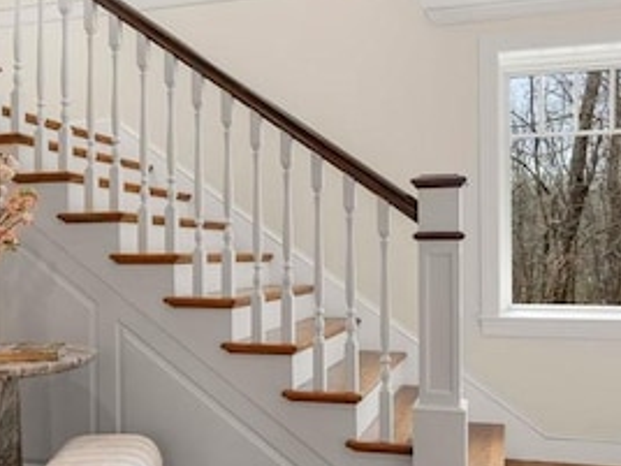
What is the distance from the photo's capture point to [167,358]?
284 centimetres

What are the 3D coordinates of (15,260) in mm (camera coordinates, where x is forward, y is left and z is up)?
(3036, 1305, -126)

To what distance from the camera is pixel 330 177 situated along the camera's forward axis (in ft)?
12.6

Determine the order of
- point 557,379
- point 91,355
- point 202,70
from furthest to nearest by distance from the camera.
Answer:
1. point 557,379
2. point 202,70
3. point 91,355

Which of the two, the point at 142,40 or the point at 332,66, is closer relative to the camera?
the point at 142,40

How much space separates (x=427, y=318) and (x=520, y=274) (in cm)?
158

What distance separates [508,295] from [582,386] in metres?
0.58

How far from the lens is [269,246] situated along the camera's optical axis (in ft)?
12.7

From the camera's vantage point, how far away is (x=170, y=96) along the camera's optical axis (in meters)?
2.97

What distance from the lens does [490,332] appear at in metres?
3.68

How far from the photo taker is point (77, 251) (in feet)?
9.72

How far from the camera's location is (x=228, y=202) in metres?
2.87

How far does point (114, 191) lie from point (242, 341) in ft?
2.91

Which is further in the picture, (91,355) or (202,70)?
(202,70)

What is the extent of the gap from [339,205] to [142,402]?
153 cm

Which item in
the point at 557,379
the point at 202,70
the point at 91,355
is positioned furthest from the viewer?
the point at 557,379

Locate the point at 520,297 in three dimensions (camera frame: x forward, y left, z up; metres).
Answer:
(3.83, -1.13, -0.36)

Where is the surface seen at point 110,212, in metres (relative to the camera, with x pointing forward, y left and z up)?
(2.96, 0.86, 0.09)

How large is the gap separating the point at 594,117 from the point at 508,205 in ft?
2.12

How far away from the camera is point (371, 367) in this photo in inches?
133

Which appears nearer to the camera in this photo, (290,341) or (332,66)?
(290,341)

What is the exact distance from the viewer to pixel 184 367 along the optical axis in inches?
111

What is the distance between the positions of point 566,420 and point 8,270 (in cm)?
281
